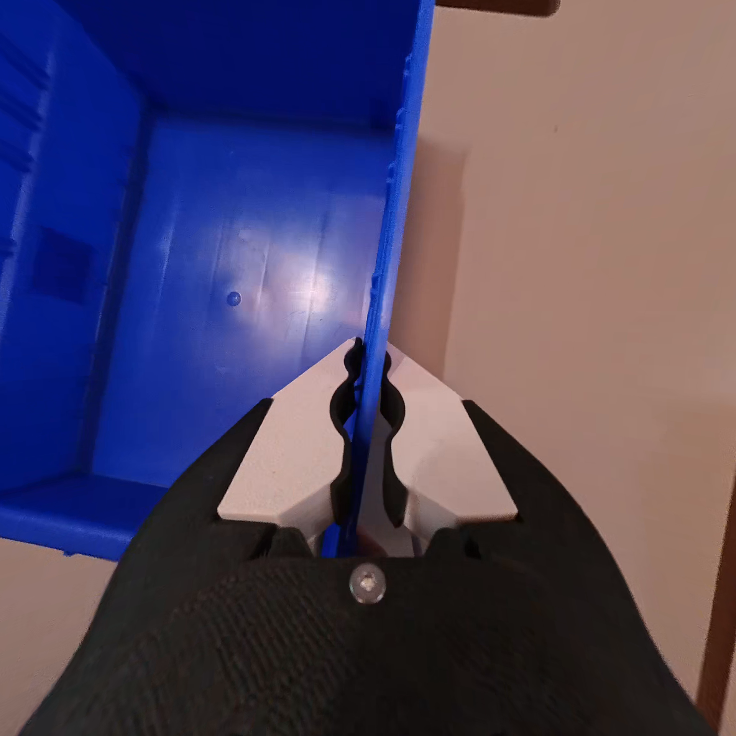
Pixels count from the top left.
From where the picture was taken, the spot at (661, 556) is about 7 inches away.
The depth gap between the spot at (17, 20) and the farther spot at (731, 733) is 1 inch.
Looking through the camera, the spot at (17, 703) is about 8 inches away.
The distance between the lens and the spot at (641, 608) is 7 inches.
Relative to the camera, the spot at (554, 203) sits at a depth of 8 inches.
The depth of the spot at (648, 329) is 8 inches.
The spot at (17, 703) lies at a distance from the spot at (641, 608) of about 16 inches.
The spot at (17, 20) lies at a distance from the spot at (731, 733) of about 21 inches.
